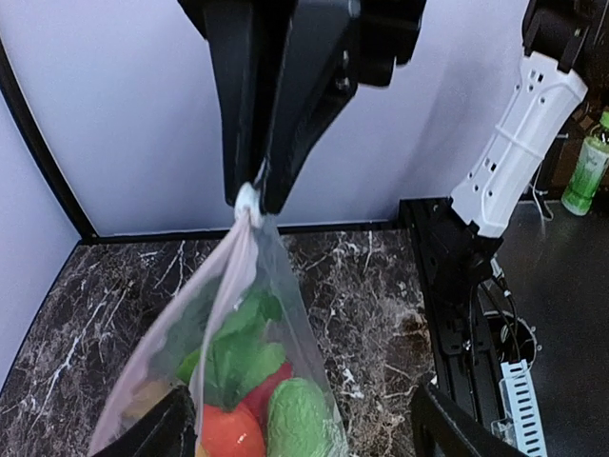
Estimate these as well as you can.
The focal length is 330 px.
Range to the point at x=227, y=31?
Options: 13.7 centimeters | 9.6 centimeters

9.6 centimeters

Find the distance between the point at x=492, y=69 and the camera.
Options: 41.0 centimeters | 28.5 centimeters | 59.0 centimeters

41.0 centimeters

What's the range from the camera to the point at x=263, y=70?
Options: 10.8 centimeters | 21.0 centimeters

10.8 centimeters

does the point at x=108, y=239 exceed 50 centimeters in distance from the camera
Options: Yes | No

Yes

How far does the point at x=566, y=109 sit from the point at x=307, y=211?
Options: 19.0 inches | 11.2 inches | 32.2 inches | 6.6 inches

19.0 inches

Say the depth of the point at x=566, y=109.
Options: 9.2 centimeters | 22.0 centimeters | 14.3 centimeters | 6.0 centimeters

22.0 centimeters

